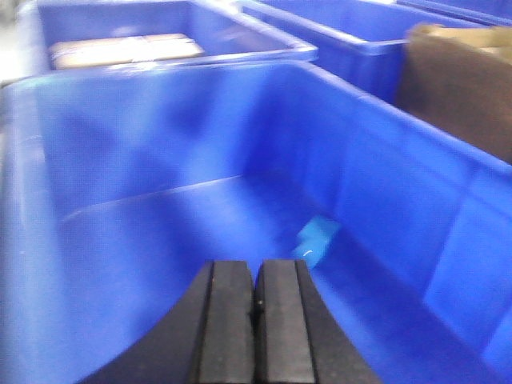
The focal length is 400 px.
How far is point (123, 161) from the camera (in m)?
0.45
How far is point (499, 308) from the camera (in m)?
0.31
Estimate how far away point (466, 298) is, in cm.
33.6
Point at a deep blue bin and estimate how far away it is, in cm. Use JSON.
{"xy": [417, 176], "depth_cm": 35.4}
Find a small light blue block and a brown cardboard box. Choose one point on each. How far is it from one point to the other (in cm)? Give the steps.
Small light blue block: pixel (318, 238), depth ≈ 42.1 cm
Brown cardboard box: pixel (460, 88), depth ≈ 51.4 cm
Gap in the image plane ≈ 26.7 cm
Depth gap = 51.4 − 42.1 = 9.3 cm
Total distance = √(gap in the image plane² + depth gap²) = √(26.7² + 9.3²) = 28.3 cm
